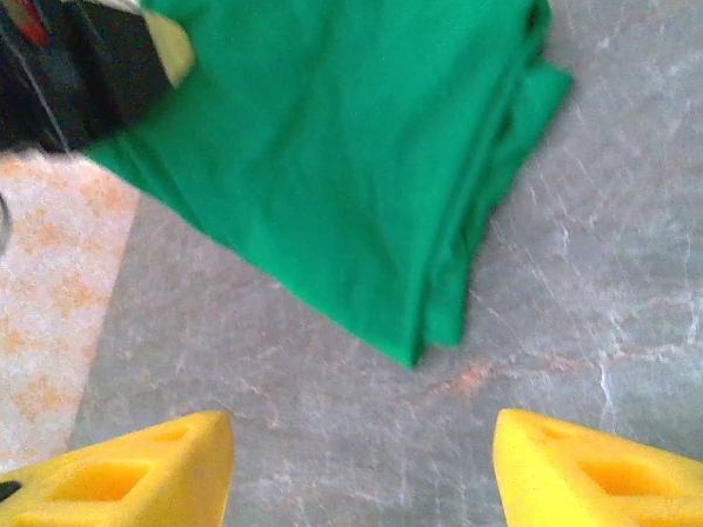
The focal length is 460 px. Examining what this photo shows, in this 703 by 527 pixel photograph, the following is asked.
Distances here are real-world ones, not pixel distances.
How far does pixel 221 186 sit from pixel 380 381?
14.3cm

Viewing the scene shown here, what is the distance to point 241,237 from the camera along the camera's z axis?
26.4 cm

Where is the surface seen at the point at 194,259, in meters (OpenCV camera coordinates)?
(-0.159, -0.004, 0.468)

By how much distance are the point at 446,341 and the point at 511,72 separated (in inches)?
5.55

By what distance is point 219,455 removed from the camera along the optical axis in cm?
8.6

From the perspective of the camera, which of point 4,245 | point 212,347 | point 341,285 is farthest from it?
point 4,245

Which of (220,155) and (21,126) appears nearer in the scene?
(21,126)

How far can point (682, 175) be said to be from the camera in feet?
0.599

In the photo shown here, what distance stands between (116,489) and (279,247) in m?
0.190

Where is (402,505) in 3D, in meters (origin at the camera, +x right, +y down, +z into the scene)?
(0.026, 0.124, 0.236)

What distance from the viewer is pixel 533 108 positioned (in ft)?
0.737

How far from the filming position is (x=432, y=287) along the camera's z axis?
0.775 ft

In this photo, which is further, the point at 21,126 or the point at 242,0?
the point at 242,0

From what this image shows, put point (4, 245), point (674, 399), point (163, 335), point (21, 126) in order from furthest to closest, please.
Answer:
1. point (4, 245)
2. point (163, 335)
3. point (21, 126)
4. point (674, 399)

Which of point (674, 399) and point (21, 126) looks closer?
point (674, 399)

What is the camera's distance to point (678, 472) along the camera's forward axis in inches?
2.52

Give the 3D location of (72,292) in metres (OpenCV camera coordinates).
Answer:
(-0.378, 0.039, 0.626)

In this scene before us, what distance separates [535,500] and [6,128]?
223 millimetres

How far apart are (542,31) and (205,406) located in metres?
0.362

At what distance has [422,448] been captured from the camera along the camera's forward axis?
23.5 centimetres

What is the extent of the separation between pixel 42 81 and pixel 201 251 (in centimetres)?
28.8

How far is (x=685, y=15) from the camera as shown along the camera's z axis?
0.196 meters

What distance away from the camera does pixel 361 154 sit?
0.257 meters
